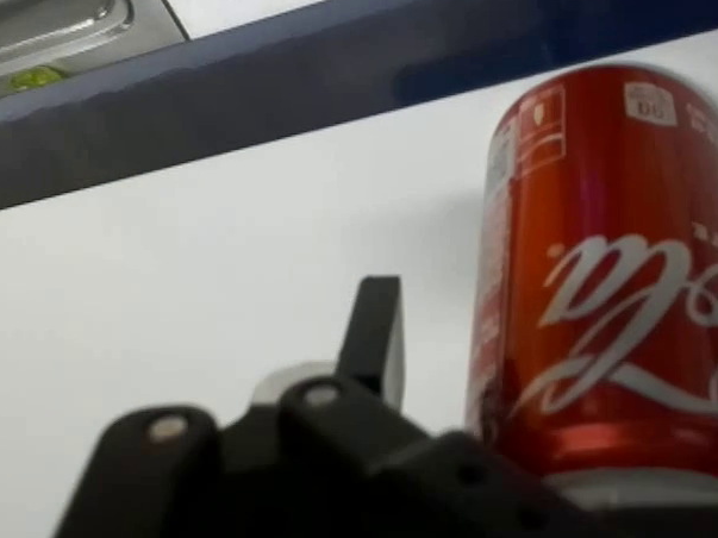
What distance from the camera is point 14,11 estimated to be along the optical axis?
110.3cm

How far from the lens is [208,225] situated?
24.2 cm

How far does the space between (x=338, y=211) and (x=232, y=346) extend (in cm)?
6.7

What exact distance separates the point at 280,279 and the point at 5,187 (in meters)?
0.08

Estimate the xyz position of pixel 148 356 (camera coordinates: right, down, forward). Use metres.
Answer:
(-0.065, 0.027, 0.285)

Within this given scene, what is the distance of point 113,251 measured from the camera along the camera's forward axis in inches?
10.07

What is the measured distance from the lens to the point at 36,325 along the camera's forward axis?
284 millimetres

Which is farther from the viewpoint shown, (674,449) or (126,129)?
(126,129)

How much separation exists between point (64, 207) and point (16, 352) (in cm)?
7.1

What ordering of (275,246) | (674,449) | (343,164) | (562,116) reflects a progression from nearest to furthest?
(674,449), (562,116), (343,164), (275,246)

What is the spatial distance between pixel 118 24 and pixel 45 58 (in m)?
0.11

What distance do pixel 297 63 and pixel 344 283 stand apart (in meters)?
0.06

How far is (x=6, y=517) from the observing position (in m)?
0.38

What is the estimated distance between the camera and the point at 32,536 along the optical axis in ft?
1.25

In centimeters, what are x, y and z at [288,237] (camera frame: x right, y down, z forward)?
(-1.9, -0.9, 24.0)

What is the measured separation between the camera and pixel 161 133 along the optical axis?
249 millimetres

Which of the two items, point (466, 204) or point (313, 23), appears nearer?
point (466, 204)

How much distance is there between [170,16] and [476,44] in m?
0.82

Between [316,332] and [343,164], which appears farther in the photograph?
[316,332]

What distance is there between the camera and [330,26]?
255mm

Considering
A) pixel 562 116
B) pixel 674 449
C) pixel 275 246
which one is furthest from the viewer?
pixel 275 246

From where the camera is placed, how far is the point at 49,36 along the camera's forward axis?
103.2cm

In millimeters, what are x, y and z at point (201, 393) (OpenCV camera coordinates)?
(-49, 39, 292)
